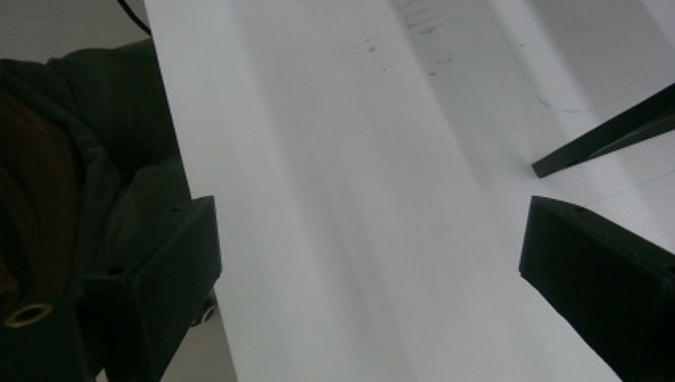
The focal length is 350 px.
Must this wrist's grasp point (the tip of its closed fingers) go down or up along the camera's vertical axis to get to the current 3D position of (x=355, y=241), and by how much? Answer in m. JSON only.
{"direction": "down", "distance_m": 0.032}

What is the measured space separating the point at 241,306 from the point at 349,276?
0.289ft

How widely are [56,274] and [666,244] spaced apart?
57.6 centimetres

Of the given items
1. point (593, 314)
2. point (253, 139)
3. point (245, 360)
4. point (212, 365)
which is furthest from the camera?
point (212, 365)

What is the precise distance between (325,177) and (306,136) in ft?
0.137

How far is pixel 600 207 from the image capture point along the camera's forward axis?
0.954 ft

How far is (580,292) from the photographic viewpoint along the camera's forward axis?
0.258ft

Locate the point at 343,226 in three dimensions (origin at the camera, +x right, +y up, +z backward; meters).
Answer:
(0.006, -0.029, -0.286)

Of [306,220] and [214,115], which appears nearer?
[306,220]

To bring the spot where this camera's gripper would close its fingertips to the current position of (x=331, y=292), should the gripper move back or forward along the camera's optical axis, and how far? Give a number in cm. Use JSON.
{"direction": "forward", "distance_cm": 16.0}

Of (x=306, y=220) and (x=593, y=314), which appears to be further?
(x=306, y=220)

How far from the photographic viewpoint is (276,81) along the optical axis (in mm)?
319

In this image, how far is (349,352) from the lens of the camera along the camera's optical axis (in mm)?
262

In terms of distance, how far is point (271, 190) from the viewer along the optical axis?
11.54 inches

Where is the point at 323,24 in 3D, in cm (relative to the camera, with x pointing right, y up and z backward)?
(-1.2, 16.3, -33.5)

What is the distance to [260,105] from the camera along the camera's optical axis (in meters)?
0.313

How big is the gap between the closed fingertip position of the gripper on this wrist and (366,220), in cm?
17.6

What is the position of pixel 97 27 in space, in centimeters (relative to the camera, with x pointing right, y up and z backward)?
(-72.2, 49.8, -103.9)

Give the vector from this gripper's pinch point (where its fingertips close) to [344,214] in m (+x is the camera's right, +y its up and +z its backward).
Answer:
(-0.002, -0.010, -0.176)

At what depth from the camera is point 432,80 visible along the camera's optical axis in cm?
32.0

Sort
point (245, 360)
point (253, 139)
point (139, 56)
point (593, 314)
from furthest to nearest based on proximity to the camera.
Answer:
point (139, 56) → point (253, 139) → point (245, 360) → point (593, 314)

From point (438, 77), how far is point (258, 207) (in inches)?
7.97

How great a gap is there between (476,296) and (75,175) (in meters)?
0.466

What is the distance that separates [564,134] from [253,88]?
0.930ft

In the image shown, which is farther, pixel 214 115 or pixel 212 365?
pixel 212 365

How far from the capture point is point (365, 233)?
0.934 ft

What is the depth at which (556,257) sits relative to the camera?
0.085 m
